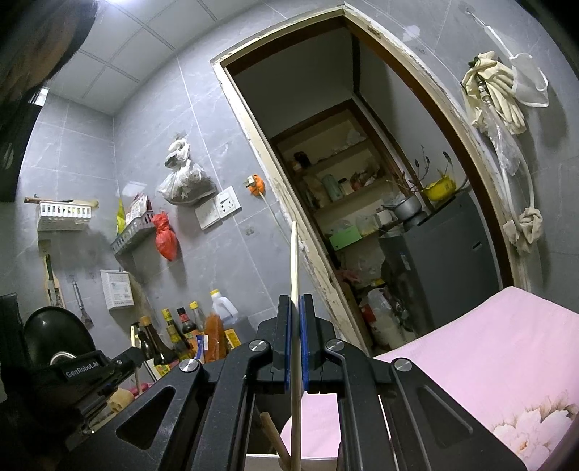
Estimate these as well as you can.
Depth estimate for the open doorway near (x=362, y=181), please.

roughly 1850 mm

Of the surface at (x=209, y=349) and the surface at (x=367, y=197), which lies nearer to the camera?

the surface at (x=209, y=349)

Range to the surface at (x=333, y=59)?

roughly 1233 mm

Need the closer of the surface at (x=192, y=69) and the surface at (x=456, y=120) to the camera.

the surface at (x=456, y=120)

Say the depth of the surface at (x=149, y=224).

roughly 746 mm

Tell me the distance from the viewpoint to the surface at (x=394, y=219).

roughly 1699 mm

